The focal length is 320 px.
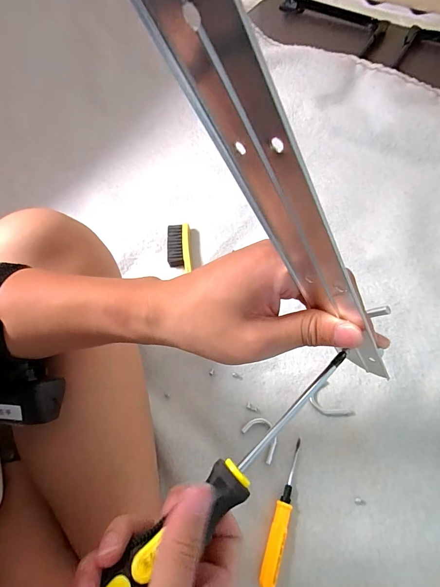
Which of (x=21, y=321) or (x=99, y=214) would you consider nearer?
(x=21, y=321)

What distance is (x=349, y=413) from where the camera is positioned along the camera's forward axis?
0.35m

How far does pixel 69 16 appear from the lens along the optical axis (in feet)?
1.63

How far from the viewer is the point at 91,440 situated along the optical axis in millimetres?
267

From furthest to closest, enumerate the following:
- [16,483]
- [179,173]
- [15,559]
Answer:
1. [179,173]
2. [16,483]
3. [15,559]

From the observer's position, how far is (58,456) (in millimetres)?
264

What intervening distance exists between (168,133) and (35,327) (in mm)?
499

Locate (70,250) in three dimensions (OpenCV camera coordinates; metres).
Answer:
(-0.136, -0.039, 0.290)

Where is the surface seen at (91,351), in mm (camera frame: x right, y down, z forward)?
(-109, 49, 269)

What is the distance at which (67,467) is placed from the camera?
26.4 cm

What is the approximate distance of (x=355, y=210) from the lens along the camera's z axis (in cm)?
50.1

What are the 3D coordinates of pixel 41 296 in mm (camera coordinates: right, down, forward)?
(-116, 2, 207)

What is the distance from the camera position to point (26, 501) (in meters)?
0.28

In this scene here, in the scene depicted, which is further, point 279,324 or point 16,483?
point 16,483

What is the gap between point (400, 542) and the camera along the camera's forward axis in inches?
11.63

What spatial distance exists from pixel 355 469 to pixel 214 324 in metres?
0.26

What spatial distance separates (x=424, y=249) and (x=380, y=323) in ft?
0.46

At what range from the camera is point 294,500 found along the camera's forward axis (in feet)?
1.04

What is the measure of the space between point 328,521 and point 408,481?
9.0 cm

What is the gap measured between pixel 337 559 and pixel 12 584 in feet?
0.89

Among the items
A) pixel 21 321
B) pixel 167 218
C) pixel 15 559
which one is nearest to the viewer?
pixel 21 321

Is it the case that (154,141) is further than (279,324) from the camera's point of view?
Yes

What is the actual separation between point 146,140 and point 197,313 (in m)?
0.50
